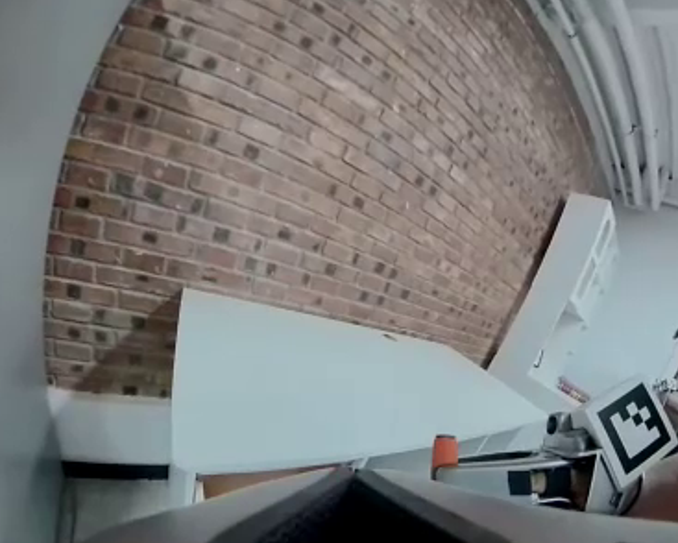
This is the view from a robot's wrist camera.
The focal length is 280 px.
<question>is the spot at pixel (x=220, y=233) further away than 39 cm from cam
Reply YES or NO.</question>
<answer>YES</answer>
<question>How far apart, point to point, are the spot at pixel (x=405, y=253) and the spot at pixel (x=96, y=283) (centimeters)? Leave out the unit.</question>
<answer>102.7</answer>
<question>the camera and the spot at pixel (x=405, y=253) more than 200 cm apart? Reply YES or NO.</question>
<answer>NO</answer>
